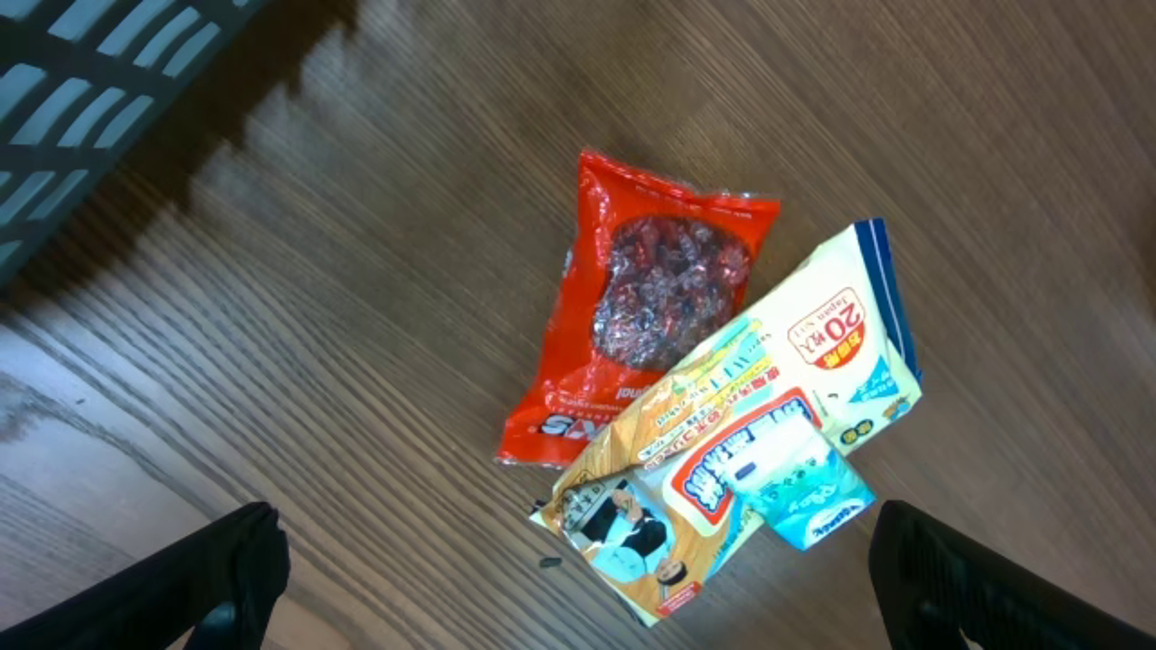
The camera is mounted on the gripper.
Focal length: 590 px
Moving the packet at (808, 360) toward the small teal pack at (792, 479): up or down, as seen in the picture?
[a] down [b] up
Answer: a
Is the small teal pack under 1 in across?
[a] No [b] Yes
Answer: a
